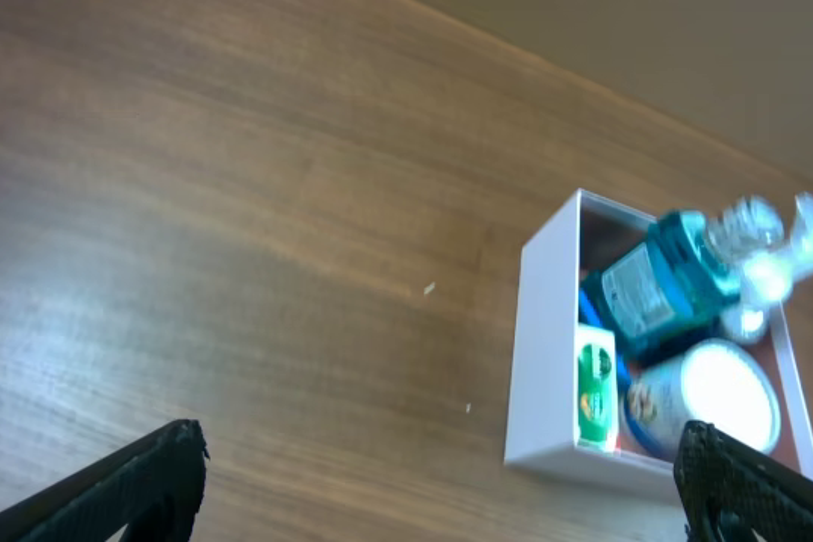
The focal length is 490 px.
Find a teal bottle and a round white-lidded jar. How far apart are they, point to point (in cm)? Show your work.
Teal bottle: pixel (665, 289), depth ≈ 34.4 cm
Round white-lidded jar: pixel (709, 385), depth ≈ 34.3 cm
Difference in the image plane ≈ 7.4 cm
Depth difference = 34.4 − 34.3 = 0.1 cm
Straight-line distance = √(difference in the image plane² + depth difference²) = √(7.4² + 0.1²) = 7.4 cm
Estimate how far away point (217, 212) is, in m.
0.367
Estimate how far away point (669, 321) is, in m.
0.352
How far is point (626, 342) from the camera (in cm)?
39.3
